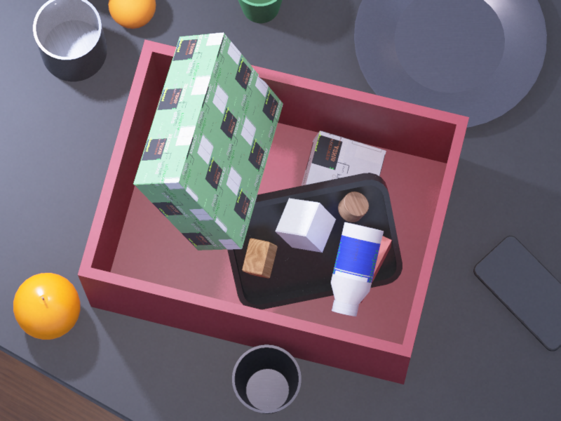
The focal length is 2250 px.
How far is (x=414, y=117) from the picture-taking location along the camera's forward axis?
2687 millimetres

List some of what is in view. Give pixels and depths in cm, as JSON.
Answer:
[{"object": "box", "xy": [209, 142], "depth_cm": 259.0}, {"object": "cylinder", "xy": [353, 206], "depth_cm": 268.3}]

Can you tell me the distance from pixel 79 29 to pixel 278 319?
1.695 feet

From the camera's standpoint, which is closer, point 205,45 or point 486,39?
point 205,45

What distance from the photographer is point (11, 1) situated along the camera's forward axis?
2897mm

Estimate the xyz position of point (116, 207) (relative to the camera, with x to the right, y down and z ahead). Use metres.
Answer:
(-0.198, -0.004, 2.719)

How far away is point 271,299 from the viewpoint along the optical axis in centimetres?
273.6

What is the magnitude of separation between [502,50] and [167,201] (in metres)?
0.54

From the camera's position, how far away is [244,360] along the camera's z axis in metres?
2.71

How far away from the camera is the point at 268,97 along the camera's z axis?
8.883 feet

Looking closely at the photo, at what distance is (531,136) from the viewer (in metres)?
2.84

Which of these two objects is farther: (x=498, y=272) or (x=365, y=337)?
(x=498, y=272)

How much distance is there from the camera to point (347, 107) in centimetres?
271.6

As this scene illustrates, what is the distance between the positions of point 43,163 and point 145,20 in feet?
0.73

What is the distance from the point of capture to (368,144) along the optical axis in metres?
2.84

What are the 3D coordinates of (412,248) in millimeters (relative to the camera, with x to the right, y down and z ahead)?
(165, 48, 2804)

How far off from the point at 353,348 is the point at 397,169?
0.30 meters
